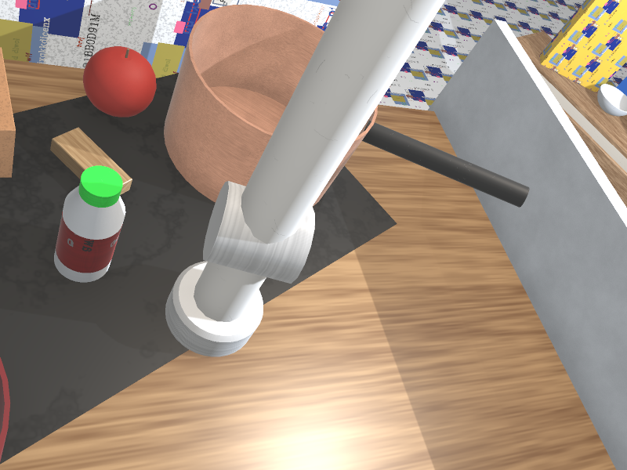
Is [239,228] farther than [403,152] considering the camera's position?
No

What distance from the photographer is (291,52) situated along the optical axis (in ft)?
2.399

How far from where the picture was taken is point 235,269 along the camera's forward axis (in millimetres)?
477

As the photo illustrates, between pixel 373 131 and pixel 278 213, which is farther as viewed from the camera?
pixel 373 131

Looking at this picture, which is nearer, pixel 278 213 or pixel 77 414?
pixel 278 213

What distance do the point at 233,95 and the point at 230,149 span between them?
0.180m

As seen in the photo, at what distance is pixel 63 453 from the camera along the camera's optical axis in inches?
18.06

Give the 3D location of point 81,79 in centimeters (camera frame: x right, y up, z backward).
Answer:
(-24.5, 16.4, -67.8)

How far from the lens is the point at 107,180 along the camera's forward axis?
1.574 feet

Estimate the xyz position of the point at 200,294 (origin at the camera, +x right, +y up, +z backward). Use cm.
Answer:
(-9.2, -4.8, -52.4)

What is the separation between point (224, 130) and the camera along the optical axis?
58.4 centimetres

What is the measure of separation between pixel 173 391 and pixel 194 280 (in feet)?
0.305

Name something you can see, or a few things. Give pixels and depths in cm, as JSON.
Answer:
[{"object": "bottle", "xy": [90, 225], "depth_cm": 48.5}]

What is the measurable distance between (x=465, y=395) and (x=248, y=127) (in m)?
0.336

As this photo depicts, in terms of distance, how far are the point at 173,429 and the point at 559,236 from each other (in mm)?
471

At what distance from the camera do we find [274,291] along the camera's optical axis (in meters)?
0.618

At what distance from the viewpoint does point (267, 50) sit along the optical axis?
2.395ft

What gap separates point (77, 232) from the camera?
1.609 feet
